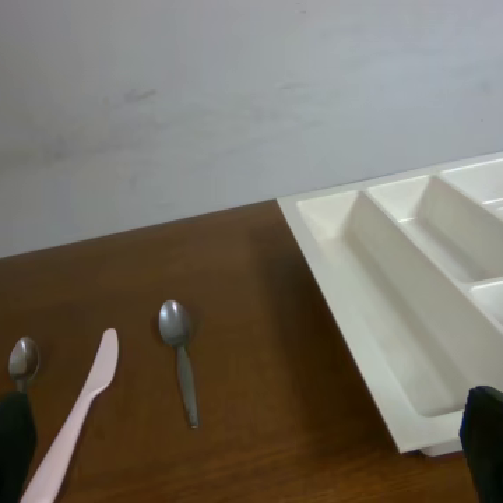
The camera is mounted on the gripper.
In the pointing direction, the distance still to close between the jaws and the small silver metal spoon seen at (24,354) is 10 in.
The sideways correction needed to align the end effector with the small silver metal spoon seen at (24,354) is 8 in to the left.
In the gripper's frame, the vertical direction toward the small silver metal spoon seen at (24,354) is down.
